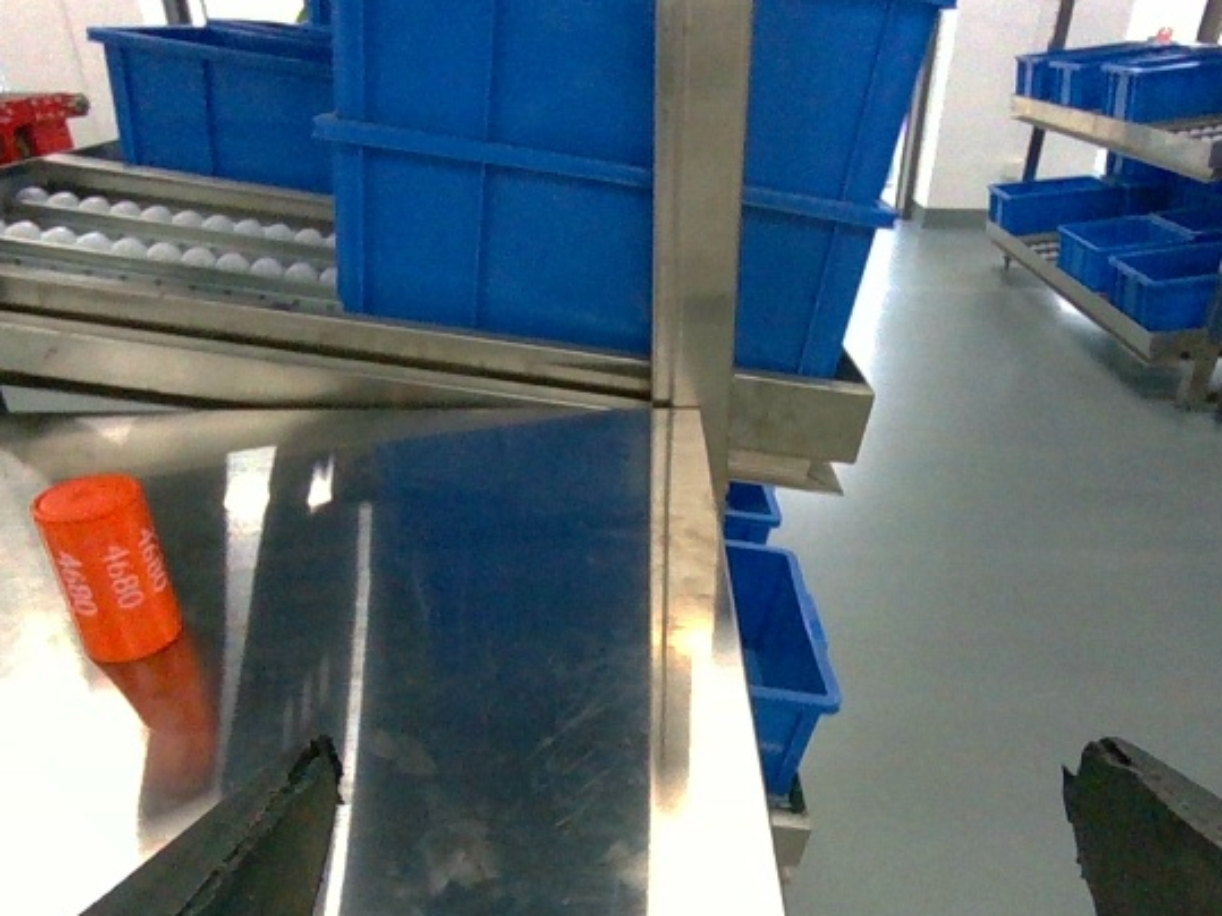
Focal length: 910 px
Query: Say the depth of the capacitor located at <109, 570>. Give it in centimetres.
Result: Approximately 42.2 cm.
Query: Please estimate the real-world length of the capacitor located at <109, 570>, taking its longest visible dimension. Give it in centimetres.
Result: I make the capacitor located at <109, 570> about 9.2 cm.
